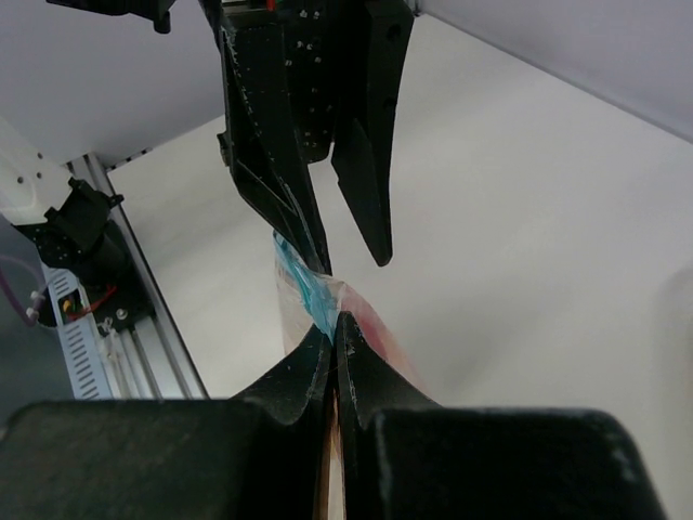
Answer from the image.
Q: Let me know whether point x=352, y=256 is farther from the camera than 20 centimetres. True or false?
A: True
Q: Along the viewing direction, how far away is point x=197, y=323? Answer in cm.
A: About 51.9 centimetres
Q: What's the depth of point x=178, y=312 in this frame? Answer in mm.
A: About 532 millimetres
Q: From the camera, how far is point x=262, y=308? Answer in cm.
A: About 51.8 centimetres
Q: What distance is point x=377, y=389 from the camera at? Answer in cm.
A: About 8.2 centimetres
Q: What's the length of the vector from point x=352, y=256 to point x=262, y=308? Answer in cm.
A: About 12.9 centimetres
